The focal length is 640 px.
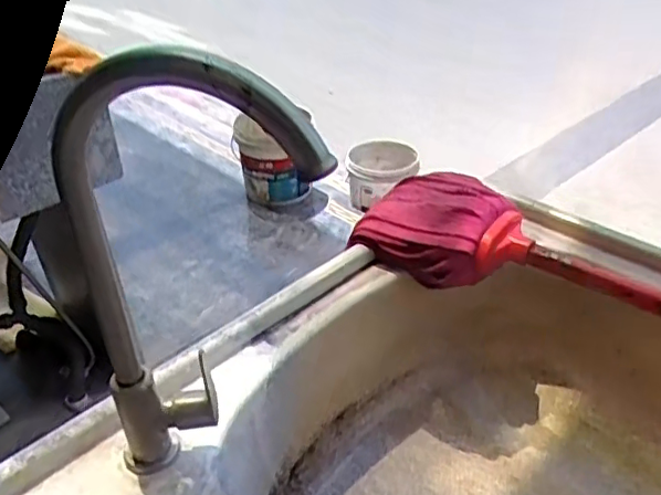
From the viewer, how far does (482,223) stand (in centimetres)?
64.6

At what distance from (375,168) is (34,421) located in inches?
59.26

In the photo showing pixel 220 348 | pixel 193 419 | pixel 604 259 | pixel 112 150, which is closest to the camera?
pixel 193 419

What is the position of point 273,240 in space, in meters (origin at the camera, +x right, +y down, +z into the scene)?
(-0.201, -0.025, 2.277)

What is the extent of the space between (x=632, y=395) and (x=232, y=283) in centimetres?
141.9

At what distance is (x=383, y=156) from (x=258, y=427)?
2.084 meters

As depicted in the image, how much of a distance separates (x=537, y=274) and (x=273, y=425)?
12.09 inches

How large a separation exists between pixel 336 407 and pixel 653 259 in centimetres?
36.2

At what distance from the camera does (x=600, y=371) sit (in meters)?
0.727

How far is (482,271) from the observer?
67.6 cm

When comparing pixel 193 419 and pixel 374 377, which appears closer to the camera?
pixel 193 419

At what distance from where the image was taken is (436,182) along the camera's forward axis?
0.705 metres

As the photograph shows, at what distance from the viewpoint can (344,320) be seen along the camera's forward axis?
0.629m

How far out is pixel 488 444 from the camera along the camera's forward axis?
2.336 feet

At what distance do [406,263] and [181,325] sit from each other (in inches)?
51.41

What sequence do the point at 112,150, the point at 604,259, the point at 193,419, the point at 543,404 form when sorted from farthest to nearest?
the point at 112,150, the point at 543,404, the point at 604,259, the point at 193,419

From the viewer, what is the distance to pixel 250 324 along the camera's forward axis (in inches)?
23.14

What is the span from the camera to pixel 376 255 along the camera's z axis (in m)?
0.678

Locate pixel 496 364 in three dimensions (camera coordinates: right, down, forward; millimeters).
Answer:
(200, 140, 772)

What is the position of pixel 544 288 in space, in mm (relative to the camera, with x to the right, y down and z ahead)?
(227, 44, 684)

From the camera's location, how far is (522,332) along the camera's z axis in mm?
736

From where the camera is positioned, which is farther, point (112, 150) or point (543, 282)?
point (112, 150)

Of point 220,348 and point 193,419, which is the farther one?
point 220,348
